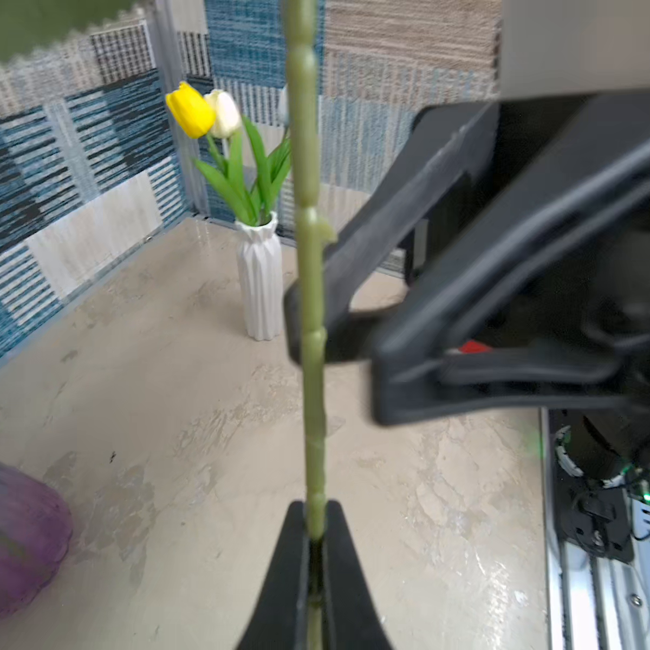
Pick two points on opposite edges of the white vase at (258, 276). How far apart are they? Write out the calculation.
Actual size ≈ 5.6 cm
Endpoints: (239, 277), (282, 275)
Size in the image = √((282 − 239)² + (277 − 275)²) = 43 px
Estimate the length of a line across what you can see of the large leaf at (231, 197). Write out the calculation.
Actual size ≈ 8.8 cm
Endpoints: (202, 160), (253, 224)
Size in the image = √((253 − 202)² + (224 − 160)²) = 82 px
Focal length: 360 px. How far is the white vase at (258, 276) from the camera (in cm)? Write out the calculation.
Distance from the camera = focal length × actual size / size in the image = 360 × 5.6 / 43 = 46.9 cm
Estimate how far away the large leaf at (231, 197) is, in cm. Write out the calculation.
Distance from the camera = focal length × actual size / size in the image = 360 × 8.8 / 82 = 38.6 cm
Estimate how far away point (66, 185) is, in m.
0.570
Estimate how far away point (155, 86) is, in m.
0.680
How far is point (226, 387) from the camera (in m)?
0.498
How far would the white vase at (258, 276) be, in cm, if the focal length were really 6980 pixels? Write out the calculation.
Distance from the camera = focal length × actual size / size in the image = 6980 × 5.6 / 43 = 909.0 cm
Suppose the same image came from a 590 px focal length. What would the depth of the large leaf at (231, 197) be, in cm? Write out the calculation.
Distance from the camera = focal length × actual size / size in the image = 590 × 8.8 / 82 = 63.3 cm
